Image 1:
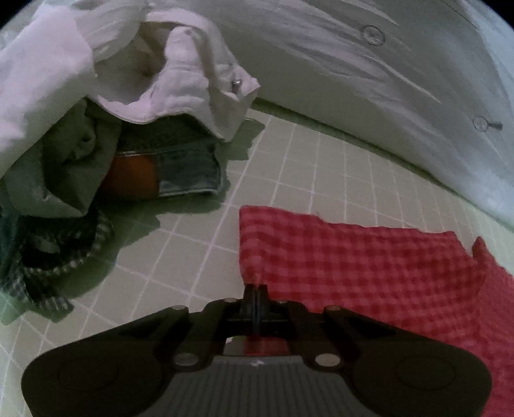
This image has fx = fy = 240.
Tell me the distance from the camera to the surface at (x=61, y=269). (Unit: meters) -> 0.146 m
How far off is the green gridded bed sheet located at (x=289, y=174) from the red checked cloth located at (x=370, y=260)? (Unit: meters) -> 0.127 m
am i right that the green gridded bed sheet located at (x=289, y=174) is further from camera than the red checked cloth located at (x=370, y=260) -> yep
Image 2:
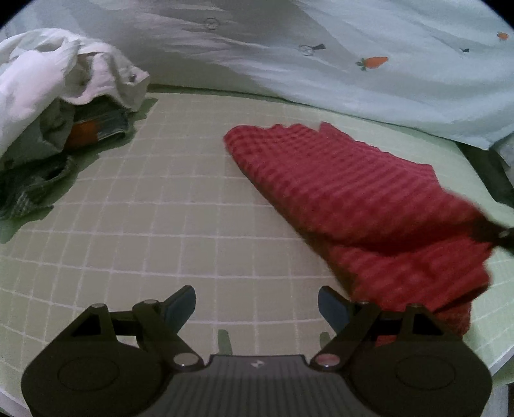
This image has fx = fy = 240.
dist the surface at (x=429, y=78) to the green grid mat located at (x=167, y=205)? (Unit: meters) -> 0.624 m
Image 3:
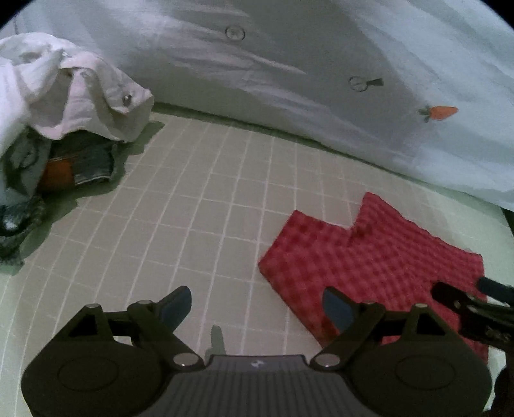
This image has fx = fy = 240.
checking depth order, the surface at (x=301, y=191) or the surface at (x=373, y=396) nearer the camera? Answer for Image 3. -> the surface at (x=373, y=396)
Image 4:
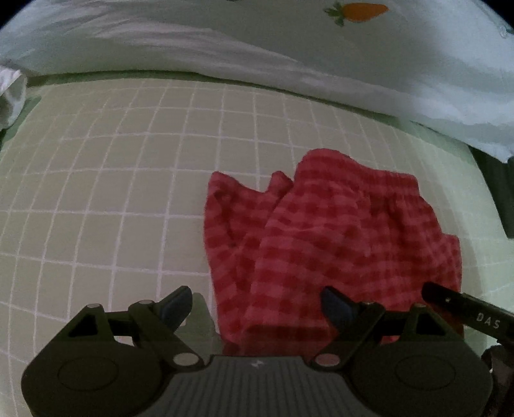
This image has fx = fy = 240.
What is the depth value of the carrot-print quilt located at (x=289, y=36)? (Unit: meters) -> 0.215 m
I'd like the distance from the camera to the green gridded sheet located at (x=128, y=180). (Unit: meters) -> 0.212 m
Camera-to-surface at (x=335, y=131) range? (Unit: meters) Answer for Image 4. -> 0.299 m
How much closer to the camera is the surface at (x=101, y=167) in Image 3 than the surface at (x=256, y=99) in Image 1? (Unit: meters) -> 0.098 m
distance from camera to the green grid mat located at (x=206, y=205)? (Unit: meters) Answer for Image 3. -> 0.278 m
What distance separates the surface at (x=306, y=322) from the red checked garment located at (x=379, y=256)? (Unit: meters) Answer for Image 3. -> 0.119 m
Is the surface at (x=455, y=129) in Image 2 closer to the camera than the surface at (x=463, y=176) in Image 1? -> nope
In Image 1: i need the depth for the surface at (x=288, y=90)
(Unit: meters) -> 0.292 m
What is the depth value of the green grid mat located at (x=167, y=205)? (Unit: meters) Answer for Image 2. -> 0.274 m
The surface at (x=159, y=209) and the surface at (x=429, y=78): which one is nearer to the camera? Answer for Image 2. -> the surface at (x=159, y=209)
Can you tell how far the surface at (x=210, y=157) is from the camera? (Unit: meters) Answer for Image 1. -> 0.213 m
